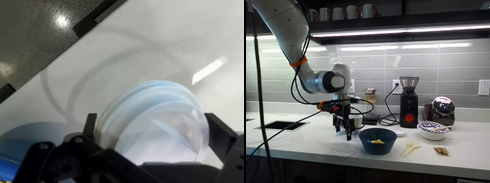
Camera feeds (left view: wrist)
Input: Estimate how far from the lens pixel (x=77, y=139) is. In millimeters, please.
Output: 112mm from the camera.
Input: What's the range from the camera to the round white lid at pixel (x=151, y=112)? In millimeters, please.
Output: The camera is 129mm from the round white lid at pixel (x=151, y=112).
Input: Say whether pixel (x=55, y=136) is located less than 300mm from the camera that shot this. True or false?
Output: true
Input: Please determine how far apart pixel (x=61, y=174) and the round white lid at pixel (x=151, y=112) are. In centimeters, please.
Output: I get 6.6cm.
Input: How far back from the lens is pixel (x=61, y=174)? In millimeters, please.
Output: Its depth is about 111mm.
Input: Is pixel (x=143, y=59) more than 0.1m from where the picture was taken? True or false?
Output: true
